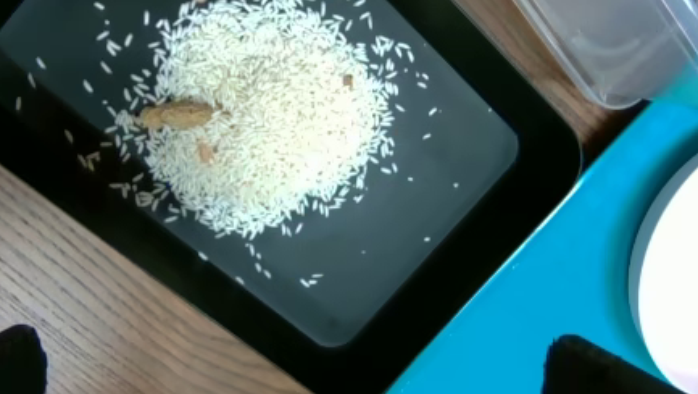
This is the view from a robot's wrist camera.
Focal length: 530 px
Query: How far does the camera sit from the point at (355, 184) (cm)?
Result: 28.8 centimetres
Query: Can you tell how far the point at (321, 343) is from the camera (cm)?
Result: 30.9 centimetres
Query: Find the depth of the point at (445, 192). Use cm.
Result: 30.3 centimetres
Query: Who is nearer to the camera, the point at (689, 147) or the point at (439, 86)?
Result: The point at (439, 86)
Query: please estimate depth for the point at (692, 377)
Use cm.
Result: 36.4 centimetres
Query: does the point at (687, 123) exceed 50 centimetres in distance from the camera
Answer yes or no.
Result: No
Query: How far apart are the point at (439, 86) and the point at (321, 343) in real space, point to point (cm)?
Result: 15.9 centimetres
